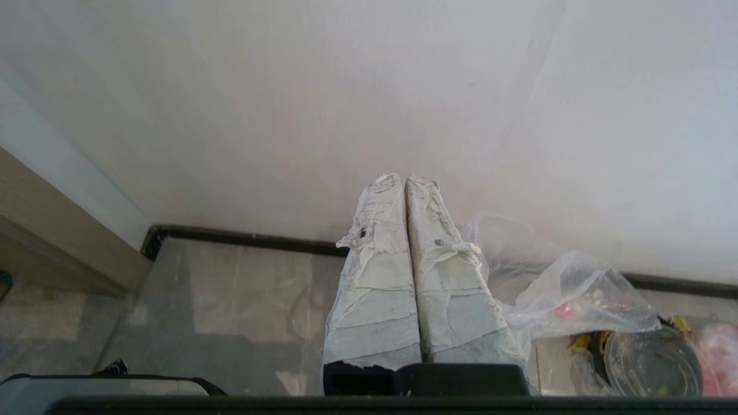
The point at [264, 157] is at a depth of 56.1 cm.
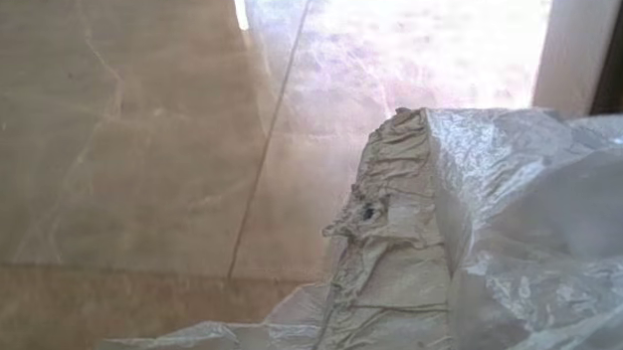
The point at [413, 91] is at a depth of 120.5 cm.
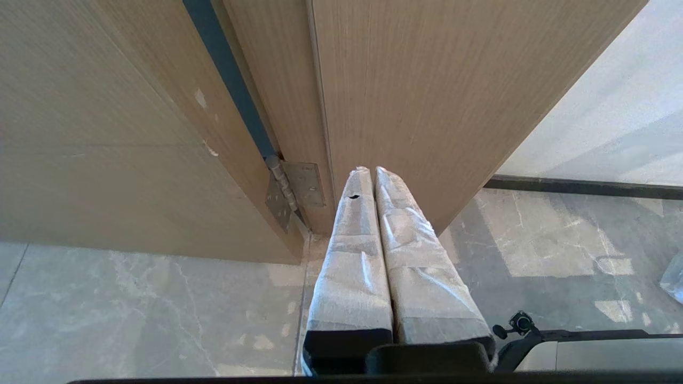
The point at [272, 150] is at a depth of 38.8 cm.
